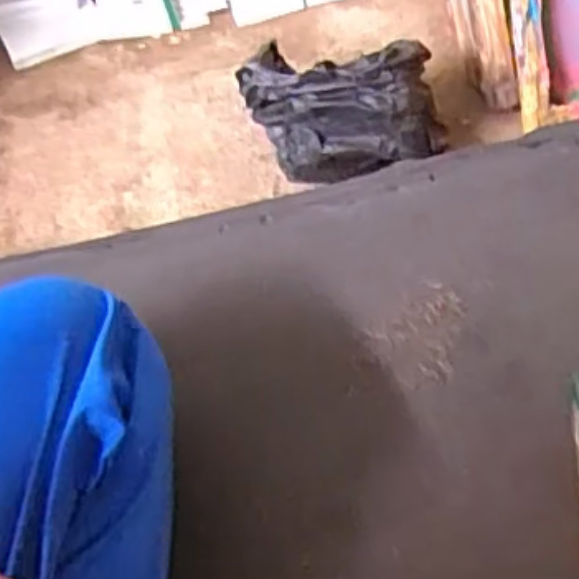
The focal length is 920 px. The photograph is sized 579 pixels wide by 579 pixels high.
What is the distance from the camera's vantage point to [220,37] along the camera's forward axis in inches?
41.92

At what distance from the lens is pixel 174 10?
107.0 centimetres

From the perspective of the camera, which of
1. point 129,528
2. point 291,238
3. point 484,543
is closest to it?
point 129,528

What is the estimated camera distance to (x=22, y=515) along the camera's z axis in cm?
54.7

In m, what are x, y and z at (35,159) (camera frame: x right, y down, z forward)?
(-0.256, -0.136, 0.983)

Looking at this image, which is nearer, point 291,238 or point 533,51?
point 291,238

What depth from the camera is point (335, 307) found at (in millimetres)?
727

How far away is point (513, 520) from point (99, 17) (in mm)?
766

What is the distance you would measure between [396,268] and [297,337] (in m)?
0.094

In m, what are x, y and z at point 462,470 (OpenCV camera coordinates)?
(0.122, 0.126, 0.653)

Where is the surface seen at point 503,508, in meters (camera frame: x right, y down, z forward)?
(0.146, 0.148, 0.633)

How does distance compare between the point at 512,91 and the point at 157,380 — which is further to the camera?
the point at 512,91

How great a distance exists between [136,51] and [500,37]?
0.424 meters

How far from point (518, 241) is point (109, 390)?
34.1 cm

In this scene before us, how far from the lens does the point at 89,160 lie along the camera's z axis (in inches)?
38.42

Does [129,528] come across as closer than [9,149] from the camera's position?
Yes

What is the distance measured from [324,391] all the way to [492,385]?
4.88 inches

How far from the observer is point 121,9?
107.6 cm

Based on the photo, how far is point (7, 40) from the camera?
111.1cm

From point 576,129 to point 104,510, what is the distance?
48.6 cm

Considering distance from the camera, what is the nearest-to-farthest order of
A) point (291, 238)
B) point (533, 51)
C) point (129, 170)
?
1. point (291, 238)
2. point (533, 51)
3. point (129, 170)

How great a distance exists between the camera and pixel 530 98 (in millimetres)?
882

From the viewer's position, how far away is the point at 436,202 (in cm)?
75.9
